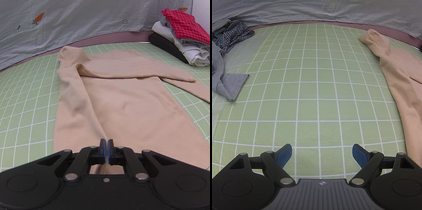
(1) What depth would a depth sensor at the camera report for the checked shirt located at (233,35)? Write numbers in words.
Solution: thirty-nine centimetres
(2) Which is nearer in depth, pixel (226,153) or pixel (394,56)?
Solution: pixel (226,153)
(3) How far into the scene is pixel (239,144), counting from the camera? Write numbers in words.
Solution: eighteen centimetres
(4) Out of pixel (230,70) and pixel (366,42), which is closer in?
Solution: pixel (230,70)
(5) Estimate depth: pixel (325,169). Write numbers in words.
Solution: sixteen centimetres
